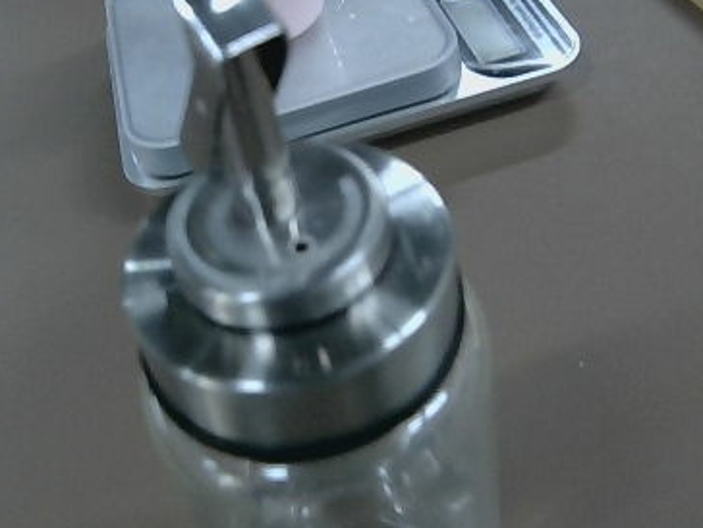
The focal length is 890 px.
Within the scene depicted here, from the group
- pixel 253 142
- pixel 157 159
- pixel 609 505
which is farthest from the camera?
pixel 157 159

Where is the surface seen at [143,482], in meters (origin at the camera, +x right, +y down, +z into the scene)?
(-0.070, 0.073, 0.300)

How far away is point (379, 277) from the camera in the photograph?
0.127 meters

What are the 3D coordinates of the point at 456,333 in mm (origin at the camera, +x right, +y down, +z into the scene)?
(16, 11, 137)

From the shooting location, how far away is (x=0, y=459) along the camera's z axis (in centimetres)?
31.4

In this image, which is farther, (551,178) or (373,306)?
(551,178)

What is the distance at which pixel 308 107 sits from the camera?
0.360 metres

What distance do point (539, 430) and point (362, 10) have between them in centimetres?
20.4

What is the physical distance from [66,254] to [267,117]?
0.285 metres

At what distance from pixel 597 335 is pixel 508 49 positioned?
142mm

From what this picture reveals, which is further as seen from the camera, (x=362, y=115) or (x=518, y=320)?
(x=362, y=115)

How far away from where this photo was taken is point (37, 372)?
33.7cm

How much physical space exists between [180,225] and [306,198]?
1.9 centimetres

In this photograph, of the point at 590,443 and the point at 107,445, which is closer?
the point at 590,443

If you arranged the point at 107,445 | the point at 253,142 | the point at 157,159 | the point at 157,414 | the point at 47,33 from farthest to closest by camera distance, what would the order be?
the point at 47,33 > the point at 157,159 > the point at 107,445 > the point at 157,414 > the point at 253,142

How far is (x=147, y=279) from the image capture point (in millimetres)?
131

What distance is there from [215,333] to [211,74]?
0.121ft

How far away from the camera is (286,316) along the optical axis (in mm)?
121

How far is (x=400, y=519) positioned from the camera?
0.490 ft

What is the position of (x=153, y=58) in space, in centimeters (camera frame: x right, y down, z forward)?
(-8.9, -9.2, 39.5)

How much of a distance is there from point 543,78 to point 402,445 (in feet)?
0.894

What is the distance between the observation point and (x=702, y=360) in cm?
30.0

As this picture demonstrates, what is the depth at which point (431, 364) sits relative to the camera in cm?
13.2
